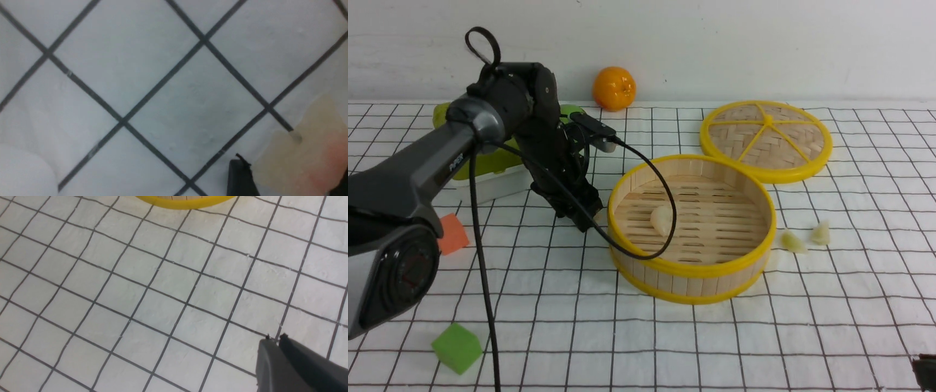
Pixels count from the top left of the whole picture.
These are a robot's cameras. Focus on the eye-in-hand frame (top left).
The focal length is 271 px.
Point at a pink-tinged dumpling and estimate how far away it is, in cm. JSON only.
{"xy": [304, 168], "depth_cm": 12.4}
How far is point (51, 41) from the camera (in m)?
0.117
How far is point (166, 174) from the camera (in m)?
0.127
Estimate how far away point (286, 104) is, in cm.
12.3
